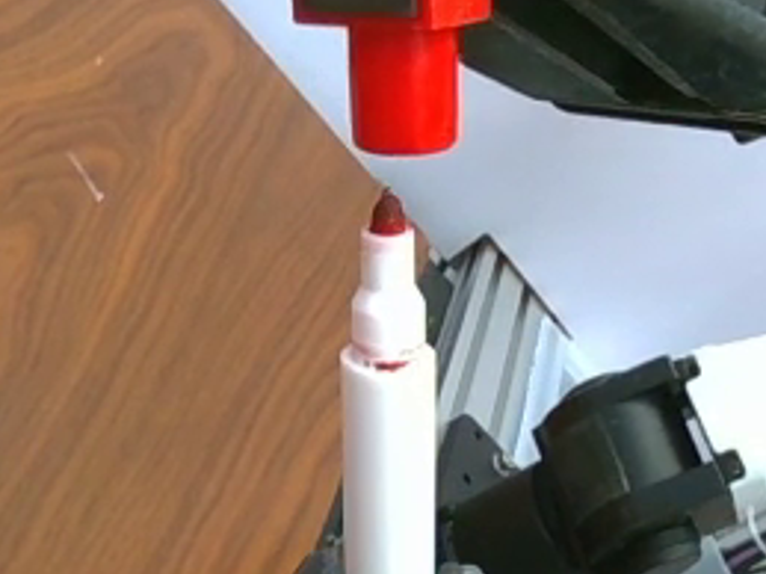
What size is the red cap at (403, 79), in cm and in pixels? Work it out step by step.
Actual size ≈ 1.0 cm
Edges: (403, 25), (403, 155)
Apparent size = 155 - 25 = 130 px
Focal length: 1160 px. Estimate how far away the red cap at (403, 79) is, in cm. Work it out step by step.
Distance from the camera = focal length · actual size / apparent size = 1160 · 1.0 / 130 = 8.9 cm
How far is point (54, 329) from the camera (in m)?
0.44
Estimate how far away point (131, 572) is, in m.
0.41
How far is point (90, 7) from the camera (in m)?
0.56
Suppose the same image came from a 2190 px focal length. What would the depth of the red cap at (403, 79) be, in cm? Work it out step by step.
Distance from the camera = focal length · actual size / apparent size = 2190 · 1.0 / 130 = 16.8 cm
